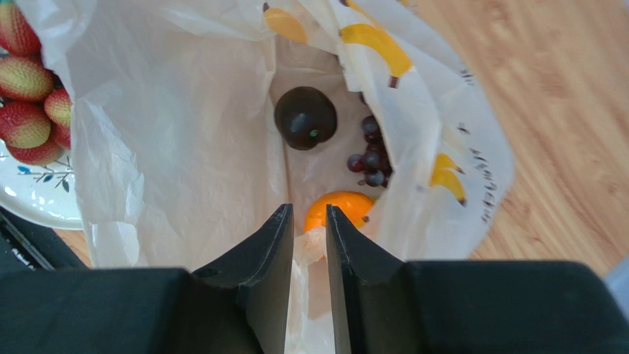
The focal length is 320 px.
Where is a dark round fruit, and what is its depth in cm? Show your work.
Location: (304, 113)
Opposite edges: (291, 89), (318, 142)
Size in pixels = sqrt((318 - 291)**2 + (142 - 89)**2) = 59 px
Actual size ~ 5.9 cm
Distance from the camera = focal length * actual size / size in pixels = 320 * 5.9 / 59 = 32.0 cm
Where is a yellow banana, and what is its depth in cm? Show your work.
Location: (359, 33)
Opposite edges: (352, 24), (403, 74)
Size in pixels = sqrt((403 - 352)**2 + (74 - 24)**2) = 71 px
Actual size ~ 4.1 cm
Distance from the camera = focal length * actual size / size in pixels = 320 * 4.1 / 71 = 18.5 cm
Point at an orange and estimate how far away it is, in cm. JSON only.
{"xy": [355, 203], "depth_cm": 33.0}
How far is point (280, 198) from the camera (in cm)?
35.7
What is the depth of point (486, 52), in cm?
38.1
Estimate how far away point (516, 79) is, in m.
0.388
